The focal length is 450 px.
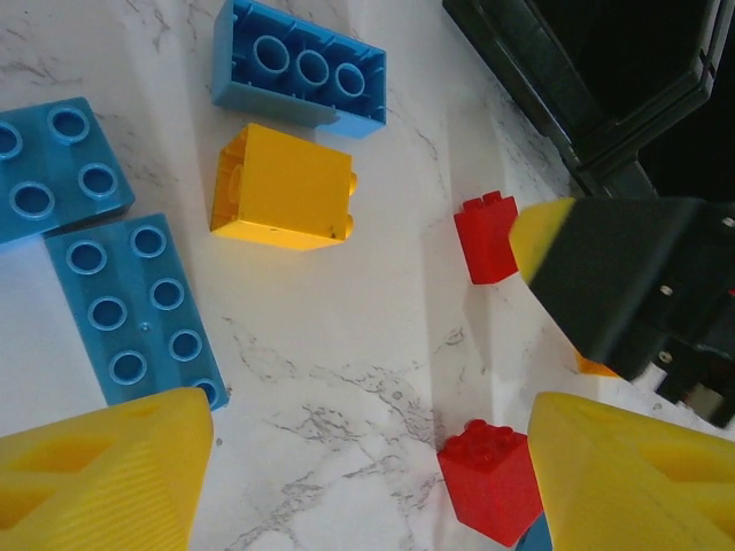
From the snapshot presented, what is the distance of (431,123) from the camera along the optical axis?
226 millimetres

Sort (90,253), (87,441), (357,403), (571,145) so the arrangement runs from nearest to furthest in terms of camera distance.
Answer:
(87,441)
(90,253)
(357,403)
(571,145)

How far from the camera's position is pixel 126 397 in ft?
0.409

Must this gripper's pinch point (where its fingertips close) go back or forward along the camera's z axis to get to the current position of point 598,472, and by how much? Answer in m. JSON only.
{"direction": "back", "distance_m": 0.028}

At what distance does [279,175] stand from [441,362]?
0.125 m

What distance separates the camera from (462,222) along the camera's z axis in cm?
22.7

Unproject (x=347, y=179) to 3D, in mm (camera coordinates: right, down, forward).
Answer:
(-7, -33, 158)

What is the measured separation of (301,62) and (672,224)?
0.137m

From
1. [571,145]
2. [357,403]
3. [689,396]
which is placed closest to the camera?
[689,396]

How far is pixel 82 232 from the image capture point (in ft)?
0.395

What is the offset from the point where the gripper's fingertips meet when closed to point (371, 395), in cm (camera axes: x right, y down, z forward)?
(0.1, 2.4, 10.2)

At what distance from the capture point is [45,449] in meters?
0.069

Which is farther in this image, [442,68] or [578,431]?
[442,68]

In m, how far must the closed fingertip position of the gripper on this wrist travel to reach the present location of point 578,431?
0.040

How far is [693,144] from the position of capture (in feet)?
1.093

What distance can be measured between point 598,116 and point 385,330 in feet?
0.521

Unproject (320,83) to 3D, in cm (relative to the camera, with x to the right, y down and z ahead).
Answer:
(-1.6, -7.0, 16.4)

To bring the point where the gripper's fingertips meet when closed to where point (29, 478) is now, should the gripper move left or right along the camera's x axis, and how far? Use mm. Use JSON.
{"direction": "left", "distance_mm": 46}

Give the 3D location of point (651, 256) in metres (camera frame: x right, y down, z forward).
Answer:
(0.089, -0.005, 0.139)

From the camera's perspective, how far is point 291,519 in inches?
6.80

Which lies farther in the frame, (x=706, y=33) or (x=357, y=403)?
(x=706, y=33)

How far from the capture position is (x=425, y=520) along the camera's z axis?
210mm

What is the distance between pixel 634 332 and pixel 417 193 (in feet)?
0.367

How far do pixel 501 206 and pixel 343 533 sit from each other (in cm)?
16.8

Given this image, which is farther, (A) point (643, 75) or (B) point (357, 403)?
(A) point (643, 75)

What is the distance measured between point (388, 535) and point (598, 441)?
15.9 centimetres

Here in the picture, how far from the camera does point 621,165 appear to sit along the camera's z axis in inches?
9.74
